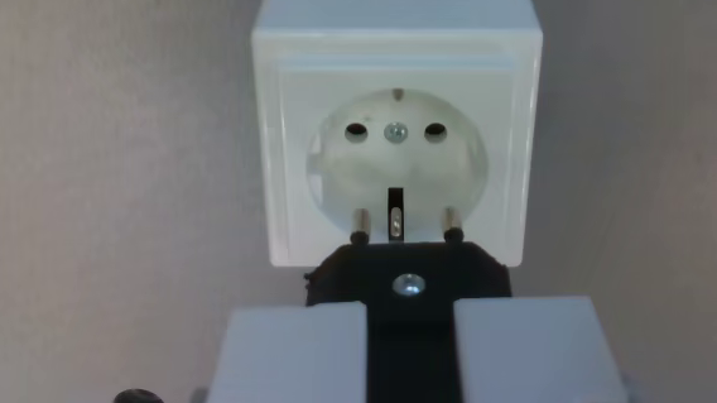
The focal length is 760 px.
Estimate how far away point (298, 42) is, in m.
0.158
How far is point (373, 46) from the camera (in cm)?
15.8
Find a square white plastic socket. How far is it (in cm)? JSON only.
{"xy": [395, 72], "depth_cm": 15.8}
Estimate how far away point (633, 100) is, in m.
0.217
